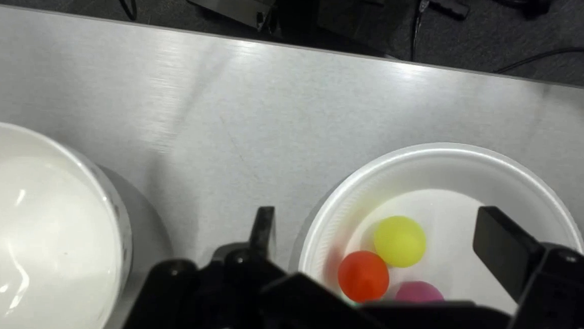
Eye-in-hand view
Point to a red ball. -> [363, 276]
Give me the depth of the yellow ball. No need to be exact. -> 27 centimeters
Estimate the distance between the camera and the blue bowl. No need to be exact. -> blue bowl not visible
